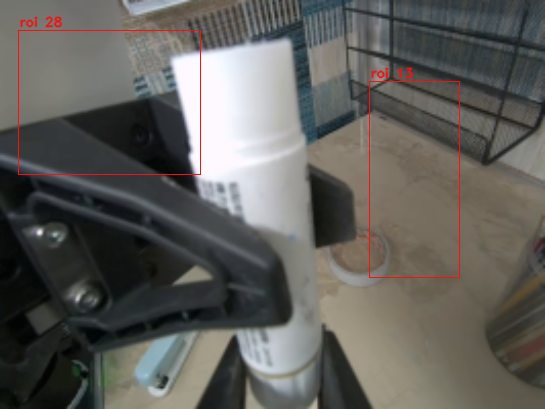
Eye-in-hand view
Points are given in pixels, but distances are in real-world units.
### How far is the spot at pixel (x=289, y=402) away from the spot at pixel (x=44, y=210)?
roughly 79 mm

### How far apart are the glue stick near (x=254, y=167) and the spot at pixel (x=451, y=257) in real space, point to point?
Roughly 451 mm.

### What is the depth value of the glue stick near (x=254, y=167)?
Roughly 53 mm.

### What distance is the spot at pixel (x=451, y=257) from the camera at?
Maybe 409 mm.

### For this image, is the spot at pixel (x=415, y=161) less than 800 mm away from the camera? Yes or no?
yes

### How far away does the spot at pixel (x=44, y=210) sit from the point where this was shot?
The camera is 73 mm from the spot at pixel (x=44, y=210).

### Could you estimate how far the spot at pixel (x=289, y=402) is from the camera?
The camera is 81 mm from the spot at pixel (x=289, y=402).

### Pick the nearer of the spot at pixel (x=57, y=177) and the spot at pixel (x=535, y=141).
The spot at pixel (x=57, y=177), I think.

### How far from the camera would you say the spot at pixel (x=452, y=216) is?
Around 458 mm.

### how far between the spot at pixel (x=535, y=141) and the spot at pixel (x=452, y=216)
Close to 194 mm.

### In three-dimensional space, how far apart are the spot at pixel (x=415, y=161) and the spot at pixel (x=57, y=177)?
Approximately 615 mm.

